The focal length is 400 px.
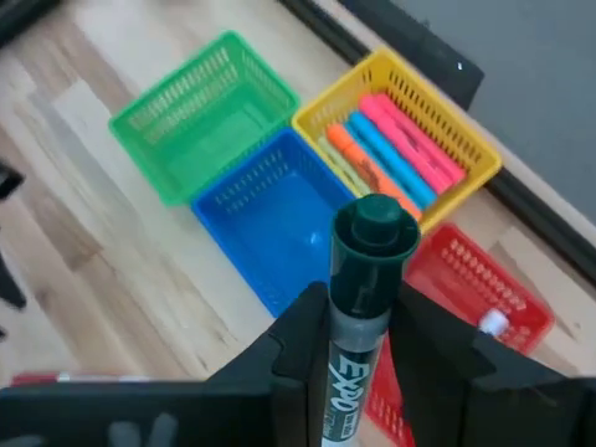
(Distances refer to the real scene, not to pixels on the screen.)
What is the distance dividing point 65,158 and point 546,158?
50.64 inches

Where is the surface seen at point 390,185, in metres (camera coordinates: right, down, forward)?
(0.083, -0.034, 0.356)

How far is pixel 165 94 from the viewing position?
397 mm

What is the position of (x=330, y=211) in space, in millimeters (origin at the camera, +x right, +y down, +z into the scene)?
(32, -11, 389)

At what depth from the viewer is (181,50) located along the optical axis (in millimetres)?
462

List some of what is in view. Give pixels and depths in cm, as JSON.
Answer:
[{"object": "dark green-capped marker", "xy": [364, 292], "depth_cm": 8.6}, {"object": "yellow basket", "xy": [399, 124], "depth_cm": 38.2}]

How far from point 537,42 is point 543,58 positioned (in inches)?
2.54

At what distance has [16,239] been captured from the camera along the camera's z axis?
1.422ft

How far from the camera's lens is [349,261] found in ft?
0.269

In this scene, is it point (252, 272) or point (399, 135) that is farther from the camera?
point (399, 135)

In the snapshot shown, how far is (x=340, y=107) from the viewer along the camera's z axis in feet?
1.250

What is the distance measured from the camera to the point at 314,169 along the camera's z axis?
365 mm

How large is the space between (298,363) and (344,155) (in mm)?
325

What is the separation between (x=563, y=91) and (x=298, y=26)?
1.198 meters

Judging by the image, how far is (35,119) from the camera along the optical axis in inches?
18.37

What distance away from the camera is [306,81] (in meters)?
0.431

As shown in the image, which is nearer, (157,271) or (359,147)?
(359,147)

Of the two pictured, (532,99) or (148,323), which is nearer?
(148,323)
